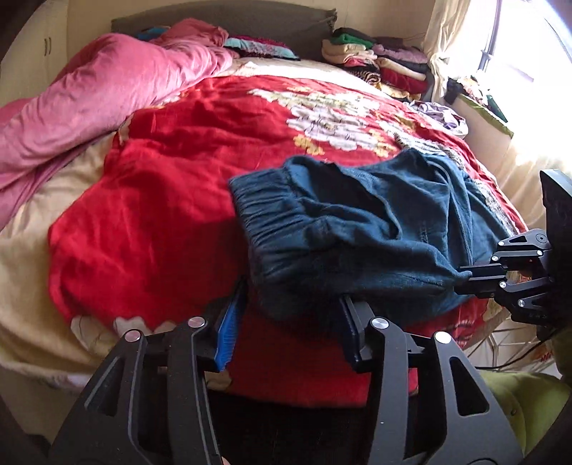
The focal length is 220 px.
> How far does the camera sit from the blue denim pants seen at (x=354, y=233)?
Depth: 4.4 in.
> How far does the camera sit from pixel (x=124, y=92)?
Depth: 10.3 in.
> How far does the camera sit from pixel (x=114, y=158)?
Depth: 8.8 in.
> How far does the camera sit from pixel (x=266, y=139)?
Depth: 11.4 in.
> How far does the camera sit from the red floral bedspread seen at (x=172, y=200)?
Depth: 7.2 in.
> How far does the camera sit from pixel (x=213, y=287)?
Depth: 5.9 in.
